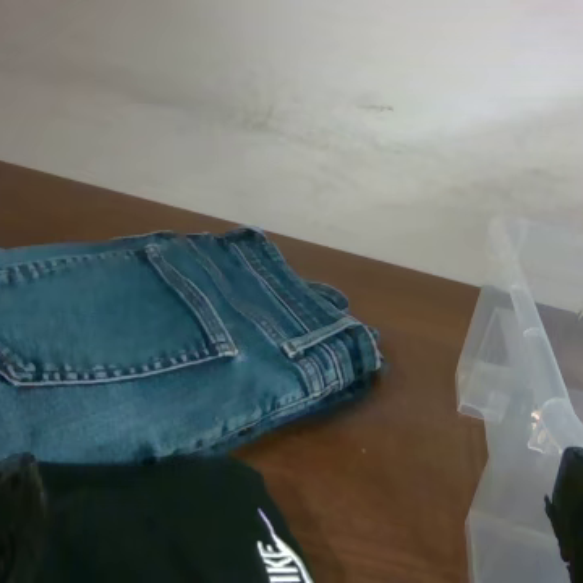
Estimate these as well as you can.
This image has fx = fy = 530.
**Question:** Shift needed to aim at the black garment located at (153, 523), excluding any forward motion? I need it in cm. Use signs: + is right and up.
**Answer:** [-6.9, -12.9]

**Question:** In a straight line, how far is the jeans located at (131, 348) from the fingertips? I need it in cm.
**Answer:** 23.9

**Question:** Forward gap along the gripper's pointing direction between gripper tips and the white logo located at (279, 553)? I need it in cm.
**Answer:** 9.3

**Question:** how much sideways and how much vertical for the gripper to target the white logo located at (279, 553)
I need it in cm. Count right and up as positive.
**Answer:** [-1.1, -14.1]

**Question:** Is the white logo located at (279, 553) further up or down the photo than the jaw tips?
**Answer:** down

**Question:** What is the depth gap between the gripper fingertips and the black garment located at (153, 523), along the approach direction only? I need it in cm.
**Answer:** 9.9

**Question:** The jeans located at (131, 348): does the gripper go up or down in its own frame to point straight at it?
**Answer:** down

